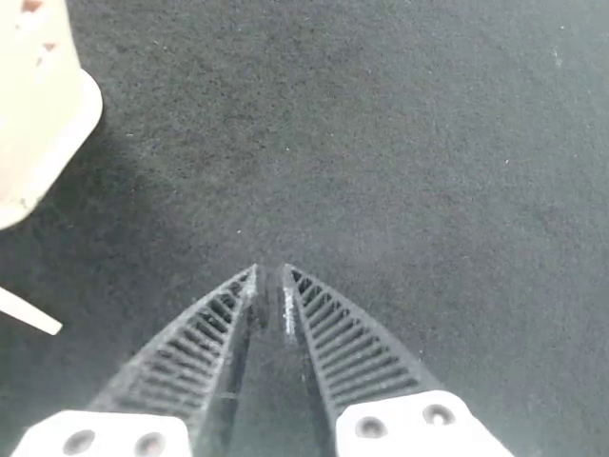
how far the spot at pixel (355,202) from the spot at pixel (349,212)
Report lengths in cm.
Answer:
0.6 centimeters
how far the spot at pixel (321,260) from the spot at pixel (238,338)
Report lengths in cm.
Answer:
7.5 centimeters
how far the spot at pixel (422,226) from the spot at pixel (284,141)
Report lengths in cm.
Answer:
7.3 centimeters
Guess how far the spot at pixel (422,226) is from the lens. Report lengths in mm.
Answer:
196 millimeters
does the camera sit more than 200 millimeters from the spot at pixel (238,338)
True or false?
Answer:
False
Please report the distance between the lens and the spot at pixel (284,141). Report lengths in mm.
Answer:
188 millimeters
